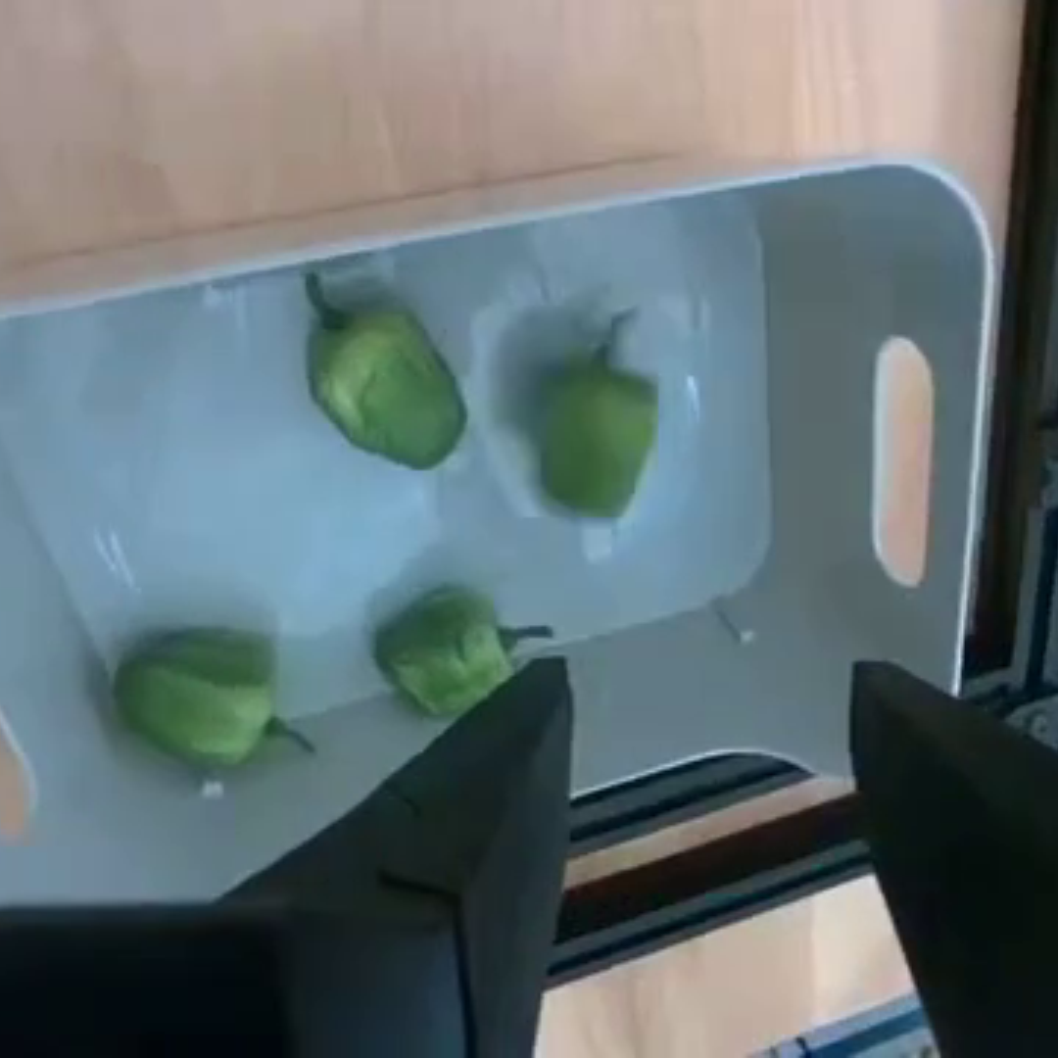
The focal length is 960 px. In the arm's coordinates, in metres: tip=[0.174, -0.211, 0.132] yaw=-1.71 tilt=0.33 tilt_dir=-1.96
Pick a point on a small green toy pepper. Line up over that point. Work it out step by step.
Small green toy pepper: at (195, 671)
Going straight down, the gripper lands at: (477, 381)
Gap right in the image ≈ -0.072 m
Gap up in the image ≈ -0.058 m
Image right, in the arm's axes = (cos(yaw), sin(yaw)) = (cos(-1.71), sin(-1.71)) = (-0.139, -0.990)
Image up, in the arm's axes = (-sin(yaw), cos(yaw)) = (0.990, -0.139)
Move = gap right × image right + gap up × image up = -0.072 × (-0.139, -0.990) + (-0.058) × (0.990, -0.139) = (-0.047, 0.079) m
Goal = tip + move = (0.174, -0.211) + (-0.047, 0.079) = (0.127, -0.132) m
Distance to move = √((-0.047)² + 0.079²) = 0.092 m
Lined up to begin with (within 0.02 m)? 0.092 ≥ 0.02, so no
